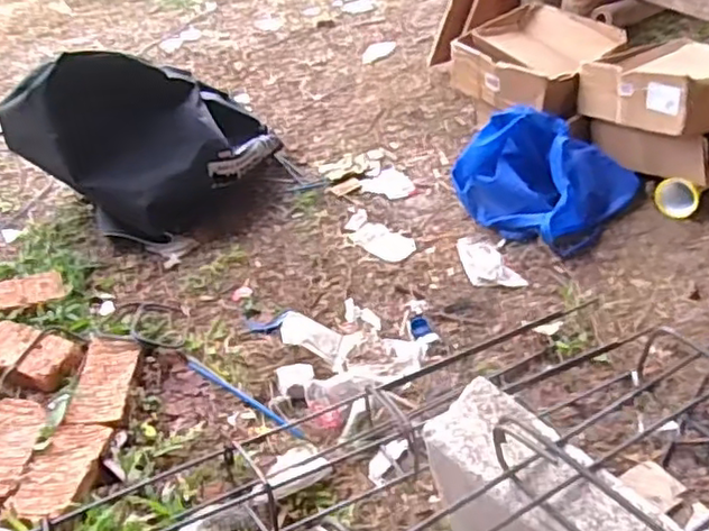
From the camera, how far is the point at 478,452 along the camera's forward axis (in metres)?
0.747

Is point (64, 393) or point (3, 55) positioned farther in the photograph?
point (3, 55)

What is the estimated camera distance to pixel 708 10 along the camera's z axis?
143.7 cm

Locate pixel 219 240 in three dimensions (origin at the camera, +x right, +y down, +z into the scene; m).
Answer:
(-0.257, -0.047, 1.352)

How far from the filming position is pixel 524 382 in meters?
1.071

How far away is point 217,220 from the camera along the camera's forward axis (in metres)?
1.403

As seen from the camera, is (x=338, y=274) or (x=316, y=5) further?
(x=316, y=5)

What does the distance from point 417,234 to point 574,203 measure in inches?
11.09

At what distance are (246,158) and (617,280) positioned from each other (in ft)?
2.293

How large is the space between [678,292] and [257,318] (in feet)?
2.254

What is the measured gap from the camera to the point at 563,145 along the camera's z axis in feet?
4.295

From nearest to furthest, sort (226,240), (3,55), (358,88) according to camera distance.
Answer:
(226,240) → (358,88) → (3,55)

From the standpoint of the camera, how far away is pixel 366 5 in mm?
2244

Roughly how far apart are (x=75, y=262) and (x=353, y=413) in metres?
0.619

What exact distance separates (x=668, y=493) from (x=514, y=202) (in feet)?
1.922

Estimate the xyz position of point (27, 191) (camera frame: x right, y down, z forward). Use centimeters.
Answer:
(-72.1, -16.3, 154.8)

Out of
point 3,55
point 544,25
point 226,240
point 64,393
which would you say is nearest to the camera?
point 64,393

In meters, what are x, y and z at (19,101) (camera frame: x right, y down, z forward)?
(-0.590, -0.289, 1.241)

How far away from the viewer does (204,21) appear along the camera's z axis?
2.237 meters

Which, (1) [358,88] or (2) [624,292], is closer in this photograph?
(2) [624,292]

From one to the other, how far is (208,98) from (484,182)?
55.6 centimetres

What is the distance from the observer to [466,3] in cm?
167.1

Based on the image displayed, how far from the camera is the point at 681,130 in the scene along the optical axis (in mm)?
1225
